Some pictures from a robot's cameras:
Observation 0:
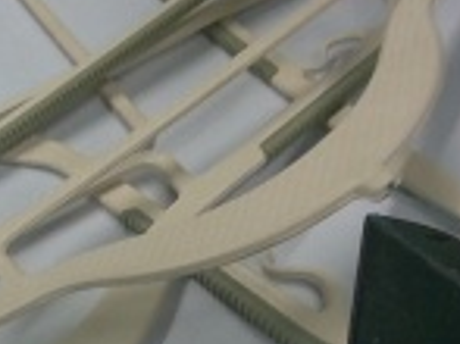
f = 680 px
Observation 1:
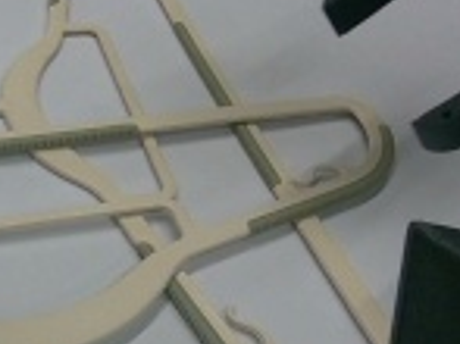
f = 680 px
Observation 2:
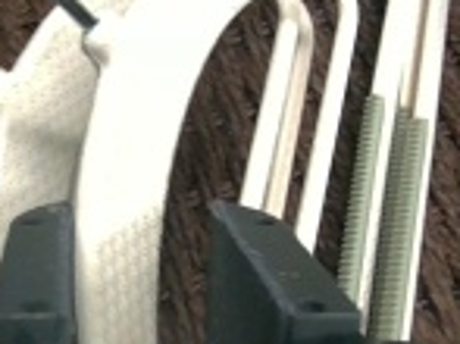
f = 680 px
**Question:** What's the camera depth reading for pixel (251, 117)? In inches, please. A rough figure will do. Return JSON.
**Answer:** {"estimate_in": 9}

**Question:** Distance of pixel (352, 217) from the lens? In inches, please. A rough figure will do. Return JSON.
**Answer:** {"estimate_in": 9}

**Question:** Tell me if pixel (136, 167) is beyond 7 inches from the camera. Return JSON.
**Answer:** {"estimate": false}

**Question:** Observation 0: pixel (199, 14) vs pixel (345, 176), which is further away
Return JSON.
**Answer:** {"estimate": "pixel (199, 14)"}

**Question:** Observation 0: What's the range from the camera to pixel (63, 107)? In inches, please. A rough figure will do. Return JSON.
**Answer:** {"estimate_in": 10}

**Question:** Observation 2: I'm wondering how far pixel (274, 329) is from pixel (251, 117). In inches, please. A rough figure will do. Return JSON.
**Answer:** {"estimate_in": 6}

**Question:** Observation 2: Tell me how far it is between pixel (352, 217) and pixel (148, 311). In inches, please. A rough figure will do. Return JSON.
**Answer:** {"estimate_in": 5}

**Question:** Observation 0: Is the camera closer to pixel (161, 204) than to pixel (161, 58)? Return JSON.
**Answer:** {"estimate": true}

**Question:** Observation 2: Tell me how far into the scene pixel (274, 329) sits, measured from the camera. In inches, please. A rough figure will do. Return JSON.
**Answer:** {"estimate_in": 3}

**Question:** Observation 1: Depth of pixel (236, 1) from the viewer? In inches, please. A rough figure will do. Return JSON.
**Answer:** {"estimate_in": 19}

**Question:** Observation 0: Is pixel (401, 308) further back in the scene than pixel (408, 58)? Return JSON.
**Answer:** {"estimate": false}

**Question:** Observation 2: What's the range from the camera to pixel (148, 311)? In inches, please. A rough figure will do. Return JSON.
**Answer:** {"estimate_in": 4}

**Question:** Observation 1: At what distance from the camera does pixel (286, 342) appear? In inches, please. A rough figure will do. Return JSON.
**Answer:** {"estimate_in": 10}

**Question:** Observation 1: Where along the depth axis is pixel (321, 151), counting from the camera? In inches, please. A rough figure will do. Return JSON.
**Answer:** {"estimate_in": 14}

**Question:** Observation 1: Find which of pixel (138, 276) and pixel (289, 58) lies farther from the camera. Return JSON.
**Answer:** {"estimate": "pixel (289, 58)"}

